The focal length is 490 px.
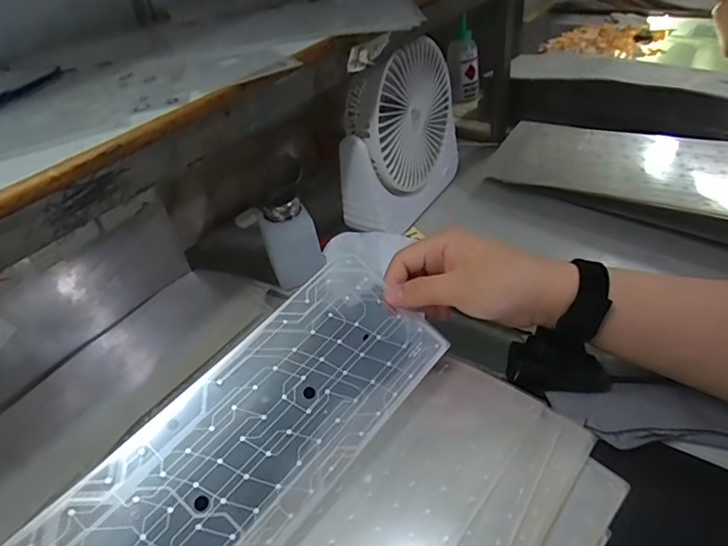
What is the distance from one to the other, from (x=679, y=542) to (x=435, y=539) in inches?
6.06

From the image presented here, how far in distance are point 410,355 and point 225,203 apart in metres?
0.421

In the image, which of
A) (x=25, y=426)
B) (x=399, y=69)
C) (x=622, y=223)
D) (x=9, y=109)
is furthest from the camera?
(x=622, y=223)

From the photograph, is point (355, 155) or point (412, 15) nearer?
point (412, 15)

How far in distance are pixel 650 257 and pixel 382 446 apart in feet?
1.187

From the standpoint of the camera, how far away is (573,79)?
29.24 inches

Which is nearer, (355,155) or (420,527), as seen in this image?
(420,527)

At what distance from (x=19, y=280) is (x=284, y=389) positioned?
24.8cm

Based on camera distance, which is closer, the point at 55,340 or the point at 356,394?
the point at 356,394

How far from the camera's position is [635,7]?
4.677ft

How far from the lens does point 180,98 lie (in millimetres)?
307

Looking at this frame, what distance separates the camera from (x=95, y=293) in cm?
46.1

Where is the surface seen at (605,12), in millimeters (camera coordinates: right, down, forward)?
(714, -770, 1459)

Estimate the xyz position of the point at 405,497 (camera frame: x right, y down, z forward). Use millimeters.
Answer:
(27, 149, 328)

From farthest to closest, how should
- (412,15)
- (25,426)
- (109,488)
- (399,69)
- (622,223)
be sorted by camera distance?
(622,223)
(399,69)
(25,426)
(412,15)
(109,488)

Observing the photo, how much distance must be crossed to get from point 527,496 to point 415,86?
0.420m

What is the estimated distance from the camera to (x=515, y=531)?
30.8 centimetres

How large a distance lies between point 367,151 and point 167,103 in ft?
0.818

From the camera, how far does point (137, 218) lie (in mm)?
479

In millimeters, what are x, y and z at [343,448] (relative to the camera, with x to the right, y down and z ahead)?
(-14, 119, 334)

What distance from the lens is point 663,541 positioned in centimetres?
31.1

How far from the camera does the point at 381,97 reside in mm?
508

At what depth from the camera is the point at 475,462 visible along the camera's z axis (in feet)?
1.124
